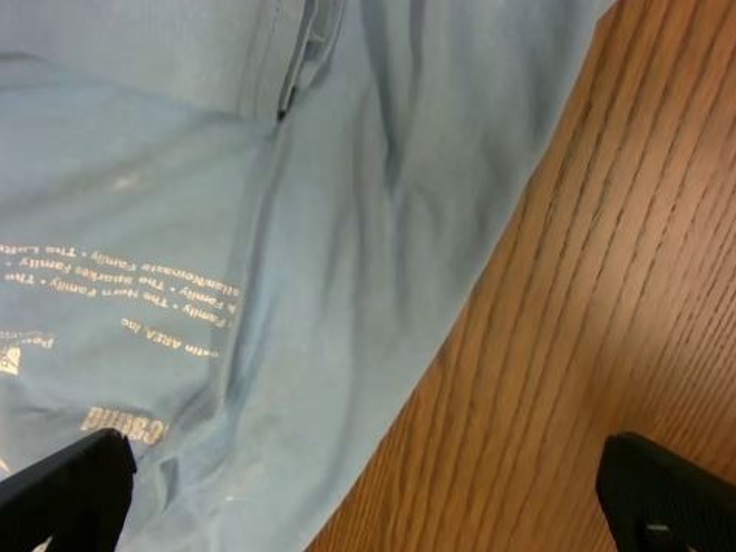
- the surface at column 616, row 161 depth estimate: 21.1 cm
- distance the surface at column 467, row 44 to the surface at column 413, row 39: 2.1 cm
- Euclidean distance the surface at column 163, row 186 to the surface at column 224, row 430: 13.0 cm
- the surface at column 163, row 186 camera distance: 22.3 cm
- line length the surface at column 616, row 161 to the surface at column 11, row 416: 32.8 cm
